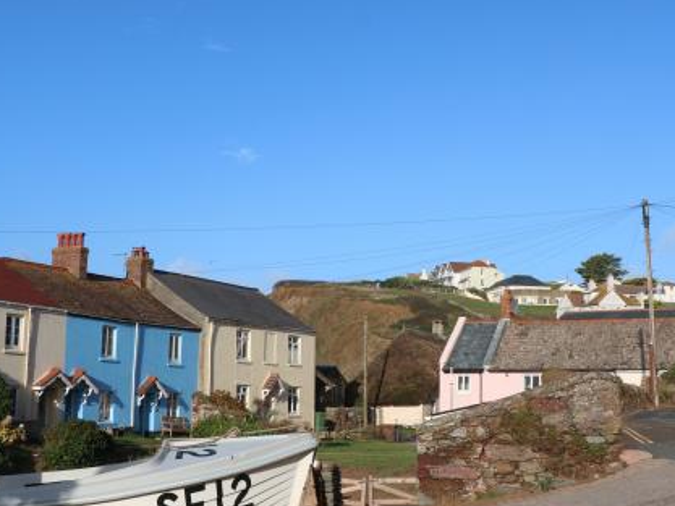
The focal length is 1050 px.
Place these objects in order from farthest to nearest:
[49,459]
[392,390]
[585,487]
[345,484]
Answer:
[392,390], [49,459], [345,484], [585,487]

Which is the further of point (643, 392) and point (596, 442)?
point (643, 392)

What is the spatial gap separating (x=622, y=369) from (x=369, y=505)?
3804cm

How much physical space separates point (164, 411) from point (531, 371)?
18.7 m

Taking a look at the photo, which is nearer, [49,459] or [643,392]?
[49,459]

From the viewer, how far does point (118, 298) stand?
49.6m

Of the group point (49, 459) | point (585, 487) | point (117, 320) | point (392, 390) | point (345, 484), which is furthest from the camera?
point (392, 390)

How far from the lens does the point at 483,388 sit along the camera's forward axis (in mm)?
54635

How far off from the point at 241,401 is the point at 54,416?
33.7 ft

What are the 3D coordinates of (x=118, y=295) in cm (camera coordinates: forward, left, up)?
(5015, 1036, -200)

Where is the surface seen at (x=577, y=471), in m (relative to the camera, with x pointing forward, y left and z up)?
(15.97, -3.66, -3.34)

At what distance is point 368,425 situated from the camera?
56.1 metres

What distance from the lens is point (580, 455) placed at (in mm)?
15990

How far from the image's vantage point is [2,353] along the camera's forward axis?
41.3 m

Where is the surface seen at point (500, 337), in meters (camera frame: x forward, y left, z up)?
(56.96, -8.90, -4.59)

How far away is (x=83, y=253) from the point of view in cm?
5061

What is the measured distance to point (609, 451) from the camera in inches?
627

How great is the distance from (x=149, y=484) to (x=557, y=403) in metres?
8.87

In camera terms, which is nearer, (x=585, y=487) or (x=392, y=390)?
(x=585, y=487)

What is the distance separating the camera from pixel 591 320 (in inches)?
2255

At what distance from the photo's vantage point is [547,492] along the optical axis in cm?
1573

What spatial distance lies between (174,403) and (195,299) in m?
5.95

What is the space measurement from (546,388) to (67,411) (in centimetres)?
3147
